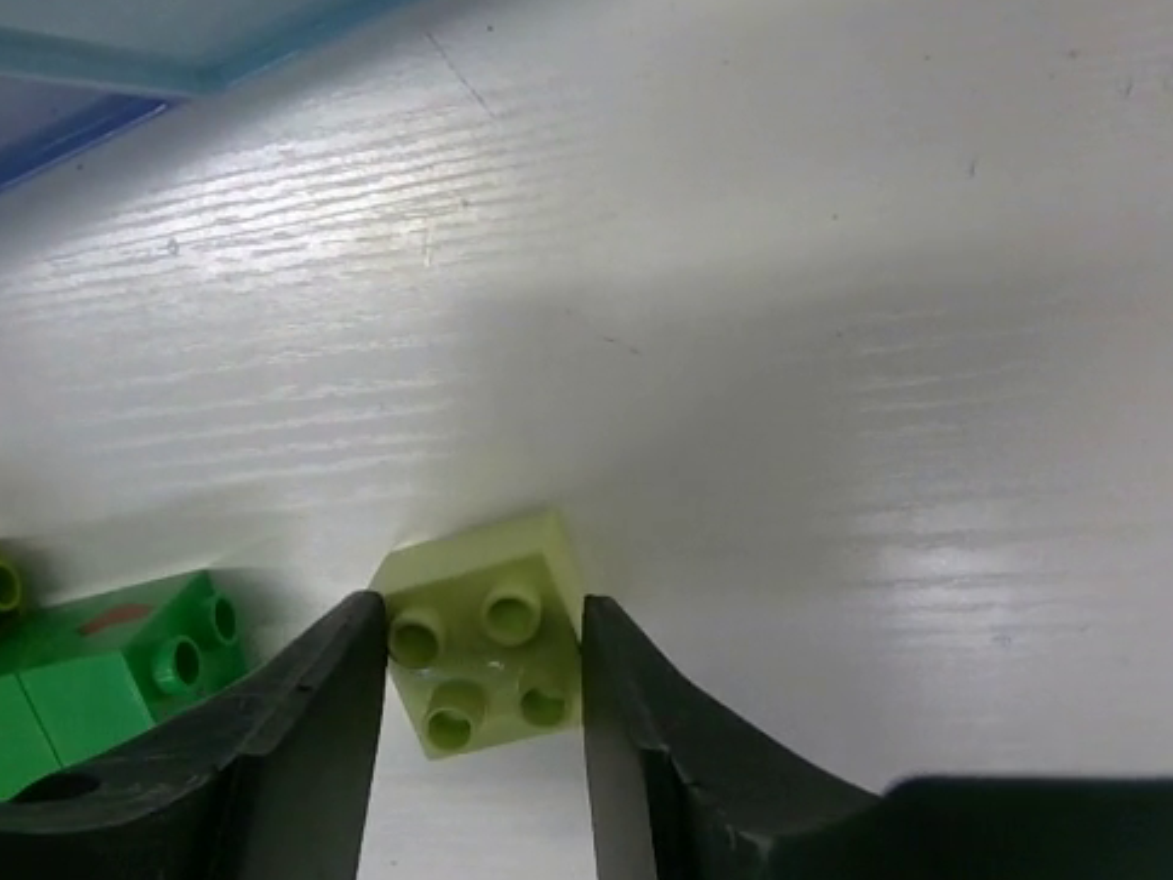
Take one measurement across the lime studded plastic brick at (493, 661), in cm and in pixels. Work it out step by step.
Actual size ≈ 3.4 cm
Edge pixels: (462, 535), (513, 739)
Size in the image = √((513 - 462)² + (739 - 535)²) = 210 px
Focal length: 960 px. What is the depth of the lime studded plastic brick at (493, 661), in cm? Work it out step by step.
Distance = focal length × actual size / size in the image = 960 × 3.4 / 210 = 15.5 cm
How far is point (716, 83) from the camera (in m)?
0.138
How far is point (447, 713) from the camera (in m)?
0.152
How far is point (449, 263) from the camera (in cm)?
15.1
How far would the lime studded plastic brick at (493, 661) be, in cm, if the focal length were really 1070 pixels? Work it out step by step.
Distance = focal length × actual size / size in the image = 1070 × 3.4 / 210 = 17.3 cm
